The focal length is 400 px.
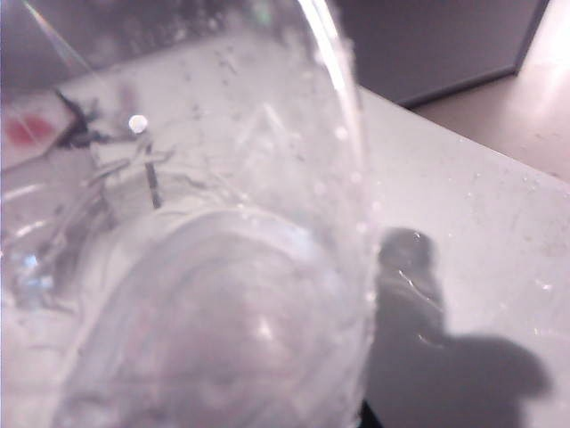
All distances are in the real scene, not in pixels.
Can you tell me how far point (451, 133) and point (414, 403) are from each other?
0.842ft

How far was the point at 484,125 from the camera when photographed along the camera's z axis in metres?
1.938

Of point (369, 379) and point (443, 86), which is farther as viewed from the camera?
point (443, 86)

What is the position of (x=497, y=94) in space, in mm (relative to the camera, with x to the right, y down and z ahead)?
(1089, -619, 2140)

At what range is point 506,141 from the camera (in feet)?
6.035

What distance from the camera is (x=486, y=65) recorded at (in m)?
2.100

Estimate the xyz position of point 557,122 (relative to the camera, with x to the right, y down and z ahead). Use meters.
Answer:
(1.286, -0.432, 1.951)

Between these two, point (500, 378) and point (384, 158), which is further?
point (384, 158)

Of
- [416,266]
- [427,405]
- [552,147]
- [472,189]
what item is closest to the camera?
[427,405]

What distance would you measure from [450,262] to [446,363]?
7.2 centimetres

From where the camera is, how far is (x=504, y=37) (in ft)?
6.650

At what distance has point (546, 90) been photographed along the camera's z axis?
7.124 ft

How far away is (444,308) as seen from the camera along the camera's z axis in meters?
0.246

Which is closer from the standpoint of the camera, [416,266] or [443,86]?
[416,266]

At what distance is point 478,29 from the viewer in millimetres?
1872

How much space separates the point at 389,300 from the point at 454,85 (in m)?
2.074

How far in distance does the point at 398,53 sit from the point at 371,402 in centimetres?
171.1

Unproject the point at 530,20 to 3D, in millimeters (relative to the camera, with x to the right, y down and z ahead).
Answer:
(1215, -974, 2050)

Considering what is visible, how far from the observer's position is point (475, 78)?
2111 mm

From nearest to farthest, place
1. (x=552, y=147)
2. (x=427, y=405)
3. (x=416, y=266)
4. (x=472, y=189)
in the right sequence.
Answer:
1. (x=427, y=405)
2. (x=416, y=266)
3. (x=472, y=189)
4. (x=552, y=147)

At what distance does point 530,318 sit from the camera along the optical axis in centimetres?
24.1

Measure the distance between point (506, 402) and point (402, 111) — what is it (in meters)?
0.281

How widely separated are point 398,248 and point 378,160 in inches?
3.93
